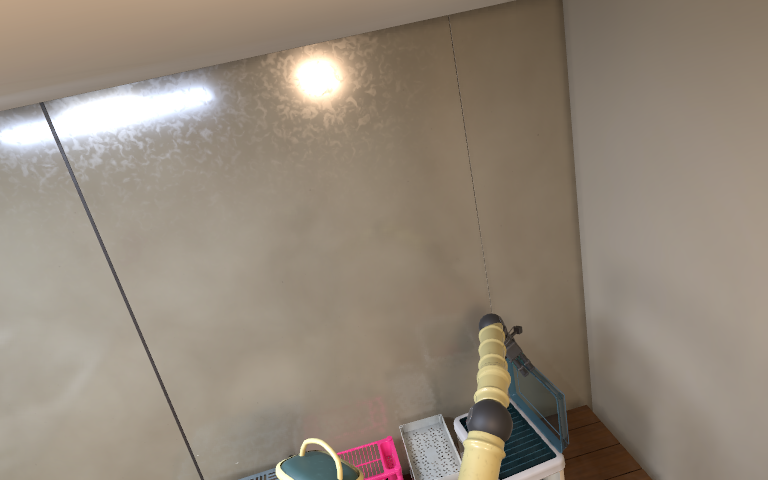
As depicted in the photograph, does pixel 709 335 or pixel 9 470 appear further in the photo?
pixel 9 470

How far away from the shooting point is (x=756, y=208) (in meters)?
1.223

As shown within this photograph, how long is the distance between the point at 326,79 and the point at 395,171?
0.413 m

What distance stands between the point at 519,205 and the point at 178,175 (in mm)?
1294

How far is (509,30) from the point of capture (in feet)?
5.982

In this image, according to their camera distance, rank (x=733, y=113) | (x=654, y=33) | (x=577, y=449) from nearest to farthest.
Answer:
(x=733, y=113) < (x=654, y=33) < (x=577, y=449)

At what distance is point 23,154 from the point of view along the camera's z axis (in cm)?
168.5

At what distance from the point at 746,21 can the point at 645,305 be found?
981 mm

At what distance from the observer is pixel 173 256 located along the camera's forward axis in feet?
6.153

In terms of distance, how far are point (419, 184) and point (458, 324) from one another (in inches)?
25.26

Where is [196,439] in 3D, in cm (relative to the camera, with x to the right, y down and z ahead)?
(-78.5, 83.6, 213.4)

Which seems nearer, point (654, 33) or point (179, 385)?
point (654, 33)

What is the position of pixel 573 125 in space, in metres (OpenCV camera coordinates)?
(0.731, -0.441, 1.965)

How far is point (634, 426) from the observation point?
2086 millimetres

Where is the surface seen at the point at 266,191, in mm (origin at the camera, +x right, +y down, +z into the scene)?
(-428, -177, 1858)

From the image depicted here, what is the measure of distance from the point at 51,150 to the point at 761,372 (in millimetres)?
2222

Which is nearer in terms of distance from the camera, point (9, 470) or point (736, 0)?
point (736, 0)

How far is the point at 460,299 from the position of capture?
7.009 ft

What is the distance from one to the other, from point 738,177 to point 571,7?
869mm

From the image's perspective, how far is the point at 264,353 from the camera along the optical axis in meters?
2.062

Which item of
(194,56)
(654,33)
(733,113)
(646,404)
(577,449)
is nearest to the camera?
(194,56)

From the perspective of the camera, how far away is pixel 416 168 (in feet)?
6.318

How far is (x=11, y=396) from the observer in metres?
1.939
